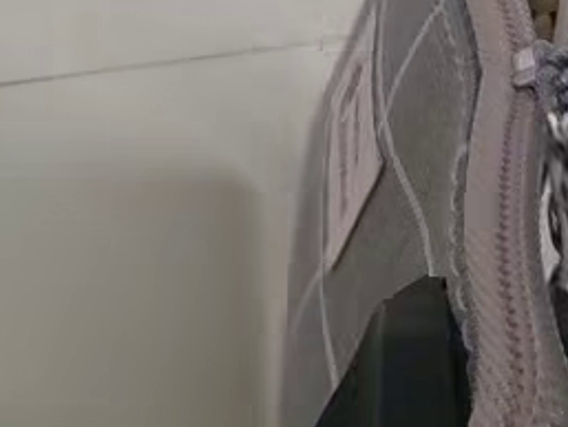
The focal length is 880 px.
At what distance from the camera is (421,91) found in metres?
0.120

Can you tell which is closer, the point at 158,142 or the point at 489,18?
the point at 489,18

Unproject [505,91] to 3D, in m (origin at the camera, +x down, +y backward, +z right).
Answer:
(-0.013, -0.092, 0.024)

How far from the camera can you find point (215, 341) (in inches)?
8.52

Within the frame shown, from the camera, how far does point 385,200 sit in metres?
0.122

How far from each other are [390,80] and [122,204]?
0.436 feet

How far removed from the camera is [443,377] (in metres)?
0.068

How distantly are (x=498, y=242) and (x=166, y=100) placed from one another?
0.239 meters

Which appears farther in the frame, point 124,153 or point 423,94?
point 124,153

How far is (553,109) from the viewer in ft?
0.290

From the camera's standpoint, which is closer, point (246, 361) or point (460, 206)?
point (460, 206)

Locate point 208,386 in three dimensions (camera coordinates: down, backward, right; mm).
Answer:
(40, -203, -17)

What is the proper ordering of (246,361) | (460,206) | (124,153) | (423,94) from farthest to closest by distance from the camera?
(124,153)
(246,361)
(423,94)
(460,206)

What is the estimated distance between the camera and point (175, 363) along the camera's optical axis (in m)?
0.206

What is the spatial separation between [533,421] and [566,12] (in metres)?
0.065

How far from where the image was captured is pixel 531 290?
0.235ft

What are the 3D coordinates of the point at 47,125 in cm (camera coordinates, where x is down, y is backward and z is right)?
(-2.6, -27.1, -7.0)

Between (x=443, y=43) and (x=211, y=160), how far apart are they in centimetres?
17.0

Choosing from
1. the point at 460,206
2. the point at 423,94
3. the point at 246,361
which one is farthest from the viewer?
the point at 246,361

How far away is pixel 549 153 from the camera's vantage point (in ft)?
0.281

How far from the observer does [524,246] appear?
7.5 cm

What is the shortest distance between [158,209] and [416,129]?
14.6cm

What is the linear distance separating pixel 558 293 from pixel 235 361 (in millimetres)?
143
